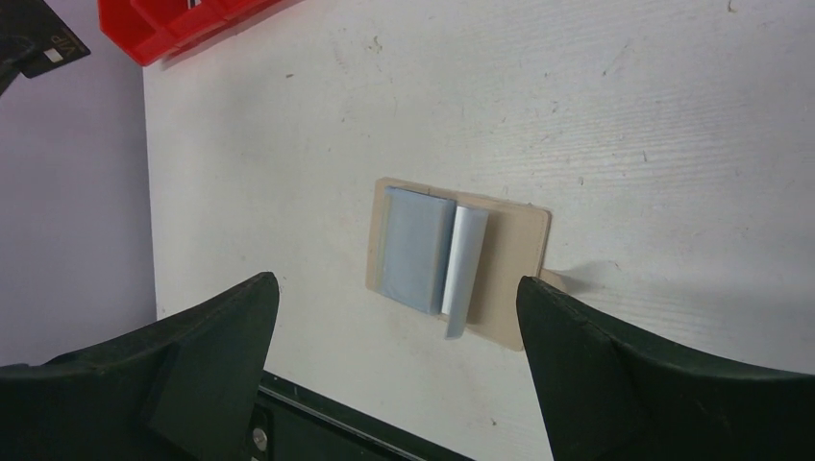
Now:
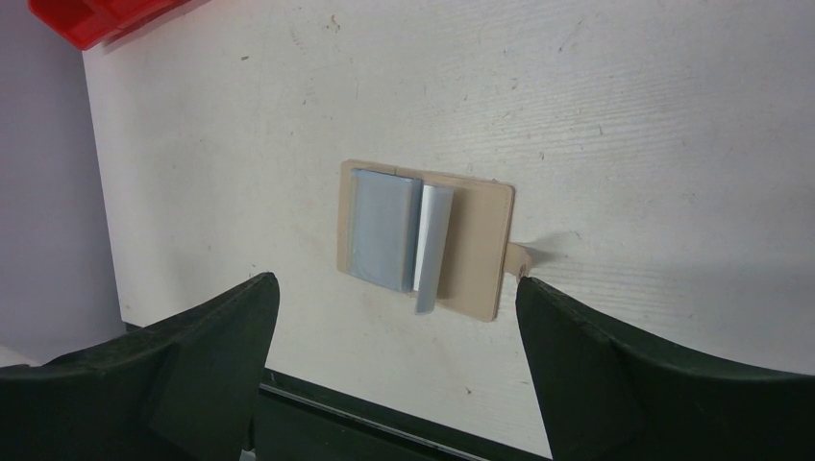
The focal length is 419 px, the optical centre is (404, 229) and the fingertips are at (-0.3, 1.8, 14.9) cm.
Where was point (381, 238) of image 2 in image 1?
[412, 258]
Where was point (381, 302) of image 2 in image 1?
[408, 323]
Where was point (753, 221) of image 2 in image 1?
out of view
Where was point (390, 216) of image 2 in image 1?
[422, 236]
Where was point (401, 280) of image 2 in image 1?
[429, 302]
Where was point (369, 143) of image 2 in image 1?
[404, 162]
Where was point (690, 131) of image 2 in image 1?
[744, 160]
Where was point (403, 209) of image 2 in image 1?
[435, 230]
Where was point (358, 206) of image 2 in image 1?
[391, 224]
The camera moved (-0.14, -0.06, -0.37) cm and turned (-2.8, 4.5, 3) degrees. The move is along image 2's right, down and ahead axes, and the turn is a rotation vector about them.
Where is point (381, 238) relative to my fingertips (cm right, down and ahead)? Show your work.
Same point in image 1: (412, 258)
Lens distortion: small
Without the rotation = (412, 258) rotated by (2.8, -4.5, -3) degrees = (380, 238)
Shift in x = 380 - 381 = -1 px, too small to triangulate
Depth by eye ≈ 35.7 cm
Right of the camera = (x - centre x) · depth / focal length = (381 - 404) · 35.7 / 419 = -2.0 cm
Down from the camera = (y - centre y) · depth / focal length = (238 - 229) · 35.7 / 419 = 0.8 cm
Offset = (right, down, depth) - fingertips = (-2.0, 0.8, 35.7) - (-0.3, 1.8, 14.9) = (-1.7, -1.0, 20.8) cm
Between the fingers? no
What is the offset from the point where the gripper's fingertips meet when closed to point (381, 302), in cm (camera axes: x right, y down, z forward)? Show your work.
Same point in image 1: (408, 323)
Lens distortion: small
Without the rotation = (408, 323) rotated by (2.8, -4.5, -3) degrees = (380, 302)
Shift in x = 380 - 381 = -1 px, too small to triangulate
Depth by eye ≈ 37.8 cm
Right of the camera = (x - centre x) · depth / focal length = (381 - 404) · 37.8 / 419 = -2.1 cm
Down from the camera = (y - centre y) · depth / focal length = (302 - 229) · 37.8 / 419 = 6.6 cm
Offset = (right, down, depth) - fingertips = (-2.1, 6.6, 37.8) - (-0.3, 1.8, 14.9) = (-1.8, 4.8, 22.9) cm
Between the fingers? no
